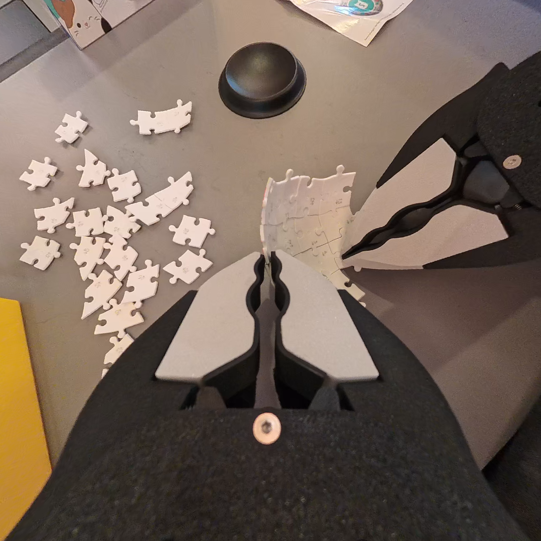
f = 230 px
- the spot at (306, 330) z distance from camera (inches): 3
- more remote of the spot at (416, 198) and the spot at (87, 372): spot at (87, 372)
- greater camera distance (the spot at (81, 101), the spot at (512, 124)): spot at (81, 101)
- viewer distance to the spot at (307, 220) (inches): 7
